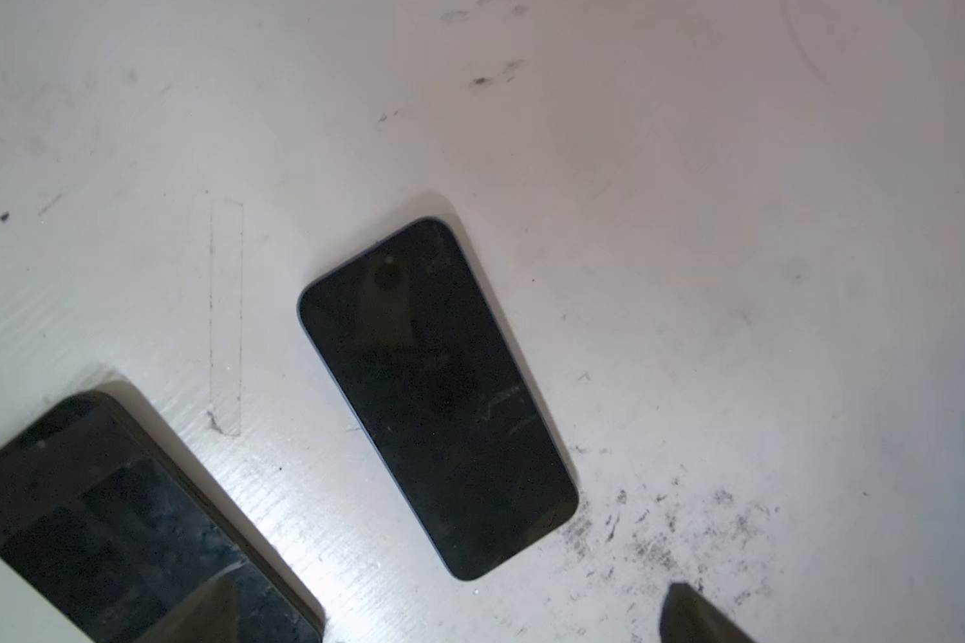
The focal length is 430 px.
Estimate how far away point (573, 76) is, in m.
0.182
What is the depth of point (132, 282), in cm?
16.9
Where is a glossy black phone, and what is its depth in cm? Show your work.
Position in the image: (395, 317)
Endpoints: (362, 254), (533, 542)
Size in the image = √((533 − 362)² + (542 − 254)²) = 335 px
Actual size ≈ 14.5 cm
Depth = focal length × actual size ÷ size in the image = 430 × 14.5 ÷ 335 = 18.6 cm
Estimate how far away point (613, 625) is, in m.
0.227
